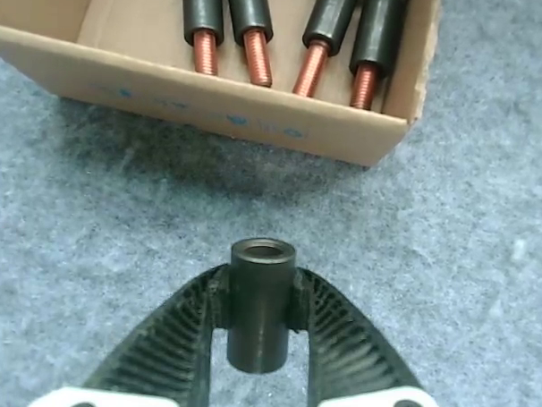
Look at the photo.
Is the gap between the camera and the box seen at <256, 119> smaller than 4.2 inches?
no
The black sleeve seen at <259, 297> or the spot at <420, 317>, which one's closer?
the black sleeve seen at <259, 297>
depth from camera for the spot at <511, 37>
7.4 inches
